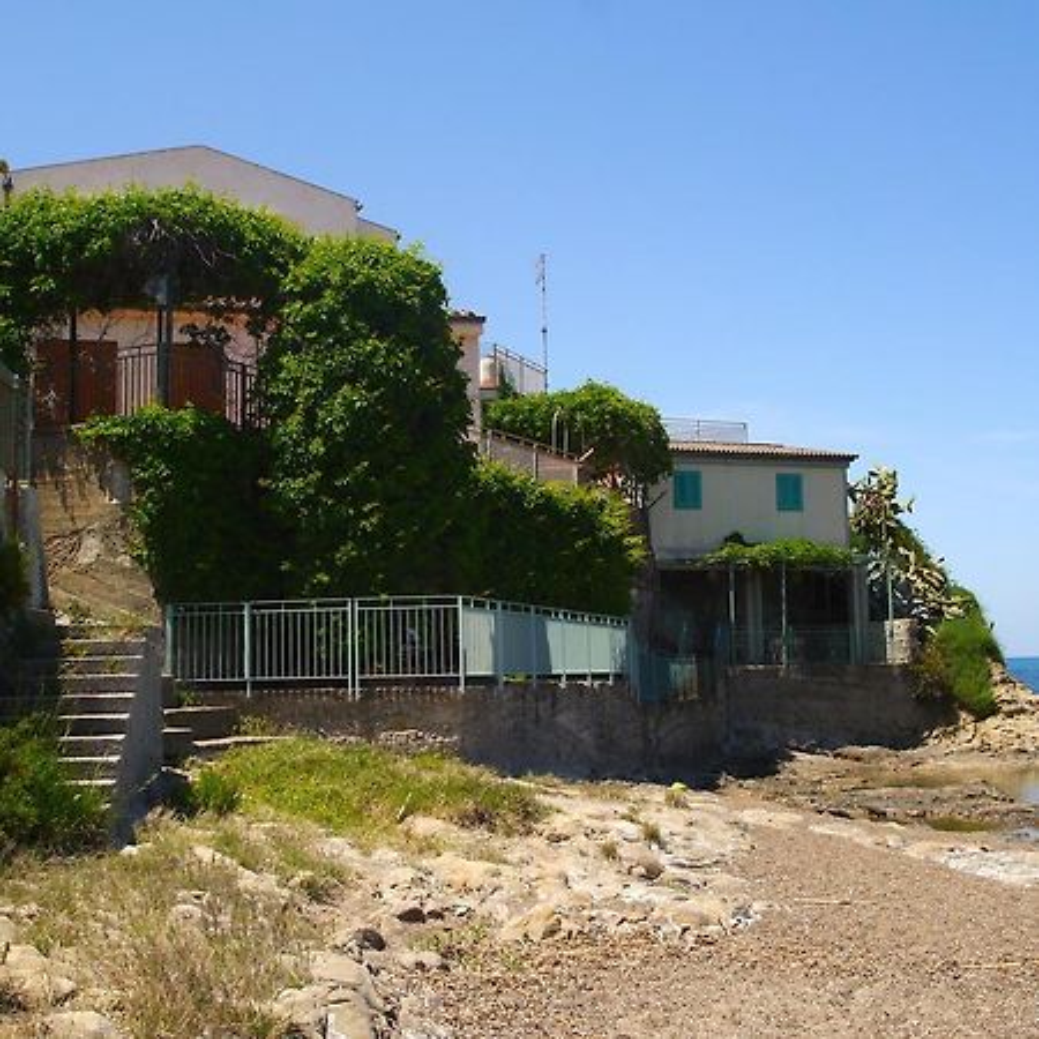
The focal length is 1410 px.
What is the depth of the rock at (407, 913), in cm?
1154.7
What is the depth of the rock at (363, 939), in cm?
1021.5
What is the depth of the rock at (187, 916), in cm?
955.1
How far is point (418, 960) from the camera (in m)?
10.227
